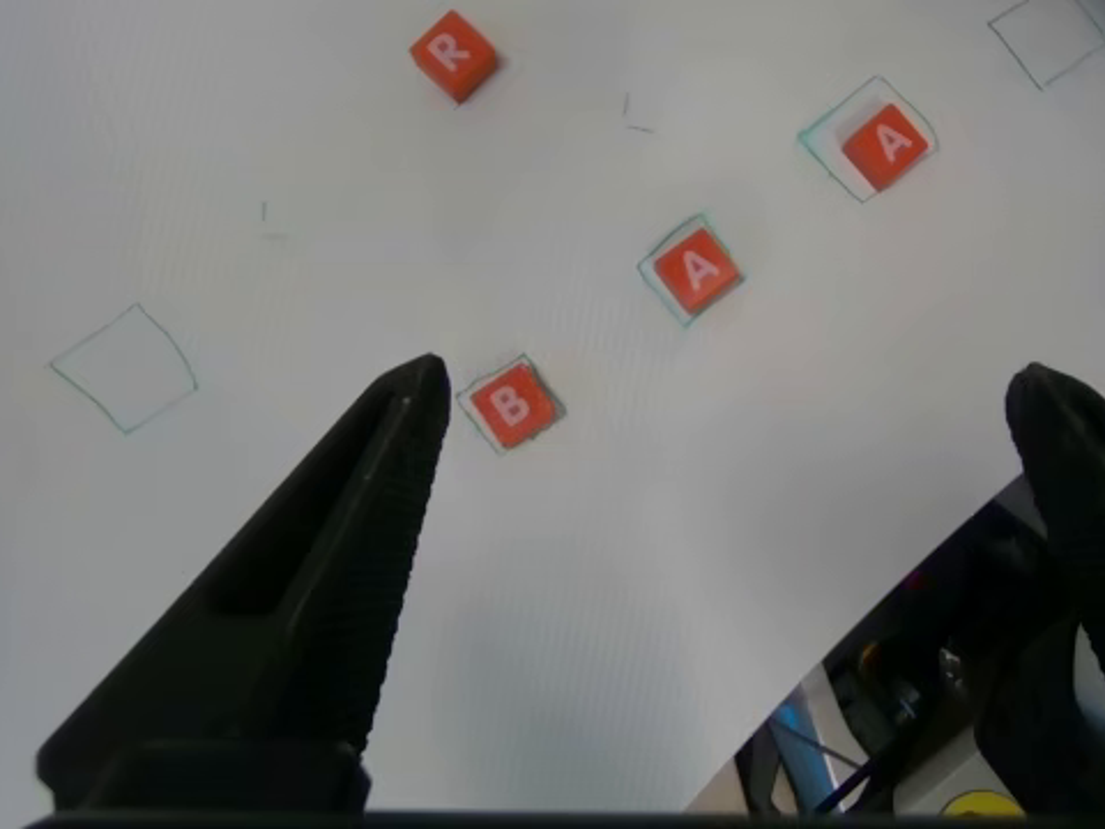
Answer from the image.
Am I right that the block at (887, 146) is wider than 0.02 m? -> yes
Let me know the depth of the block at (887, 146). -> Close to 0.370 m.
